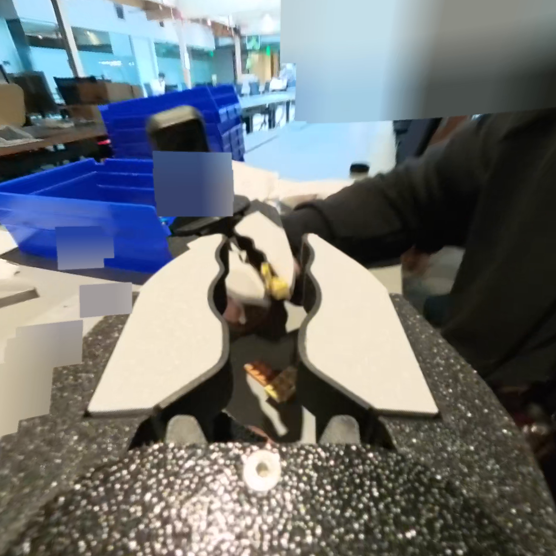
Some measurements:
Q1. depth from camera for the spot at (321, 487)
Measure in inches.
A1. 1.9 inches

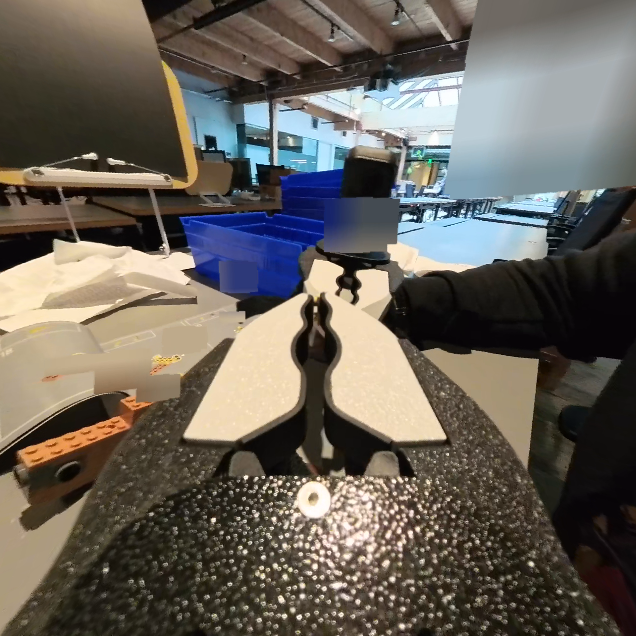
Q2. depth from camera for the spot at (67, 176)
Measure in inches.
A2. 17.3 inches

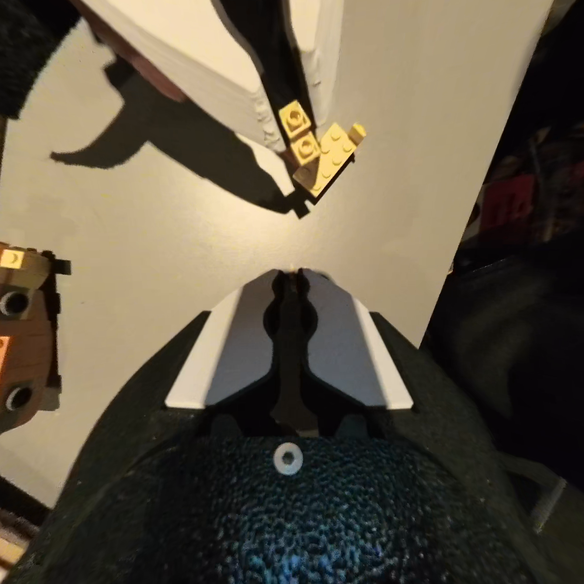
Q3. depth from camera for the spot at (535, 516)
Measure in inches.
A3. 12.6 inches

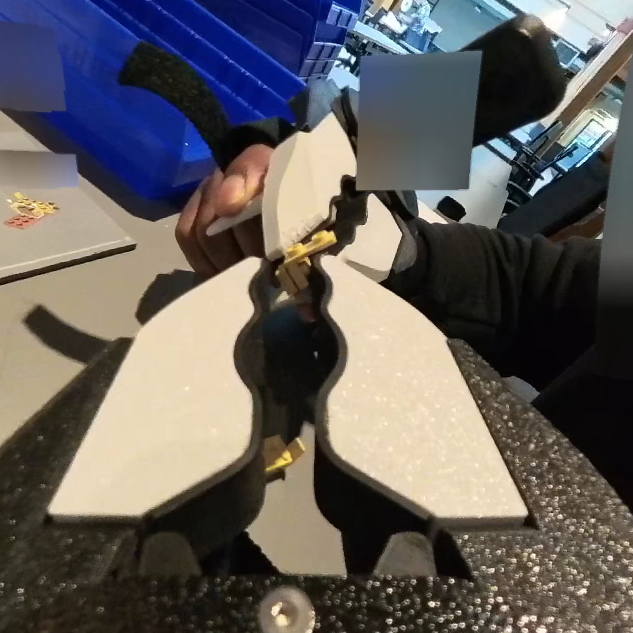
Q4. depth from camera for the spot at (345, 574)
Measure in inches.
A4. 8.9 inches

